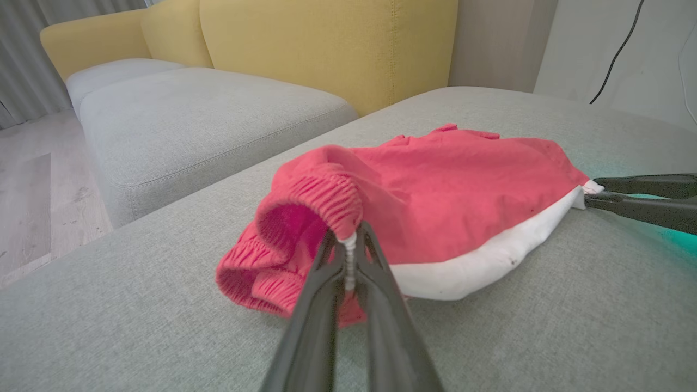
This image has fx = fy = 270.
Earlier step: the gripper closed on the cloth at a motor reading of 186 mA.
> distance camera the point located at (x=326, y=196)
10 cm
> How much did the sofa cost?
Can't tell from the photo.
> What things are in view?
I can see a pink and white garment, a grey and yellow sofa, dark gripper jaws, a curtain, a light floor and a black cable.
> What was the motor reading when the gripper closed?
The motor reading was 186 mA.
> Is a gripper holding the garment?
Yes, a gripper is pinching it.
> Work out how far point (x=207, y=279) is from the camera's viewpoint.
19 cm
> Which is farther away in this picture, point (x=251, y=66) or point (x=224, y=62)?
Point (x=224, y=62)
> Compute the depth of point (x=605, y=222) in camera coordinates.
22 cm
